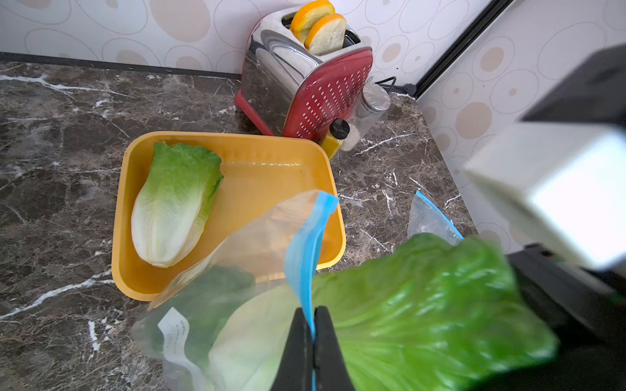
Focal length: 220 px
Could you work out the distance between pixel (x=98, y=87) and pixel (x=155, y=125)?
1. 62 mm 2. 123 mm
2
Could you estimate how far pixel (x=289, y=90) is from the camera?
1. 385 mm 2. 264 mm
1
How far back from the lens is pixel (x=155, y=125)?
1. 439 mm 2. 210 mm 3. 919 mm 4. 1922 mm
1
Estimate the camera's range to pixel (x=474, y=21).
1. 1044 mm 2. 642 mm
2
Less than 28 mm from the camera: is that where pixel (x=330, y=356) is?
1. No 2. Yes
1
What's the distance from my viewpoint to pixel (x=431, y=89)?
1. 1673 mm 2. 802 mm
2
